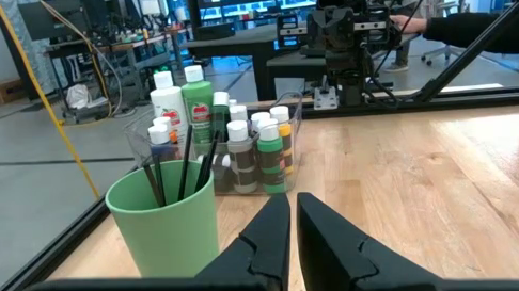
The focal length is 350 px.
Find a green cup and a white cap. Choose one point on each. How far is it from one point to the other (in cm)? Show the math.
Green cup: at (170, 231), depth ≈ 24.9 cm
White cap: at (238, 134), depth ≈ 45.5 cm
Offset across the image ≈ 8.5 cm
Depth offset = 45.5 − 24.9 = 20.6 cm
Distance = √(offset across the image² + depth offset²) = √(8.5² + 20.6²) = 22.3 cm
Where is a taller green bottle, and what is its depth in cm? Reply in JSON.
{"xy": [198, 92], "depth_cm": 53.6}
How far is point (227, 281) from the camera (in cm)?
3.6
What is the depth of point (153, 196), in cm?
31.3
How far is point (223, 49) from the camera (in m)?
1.245
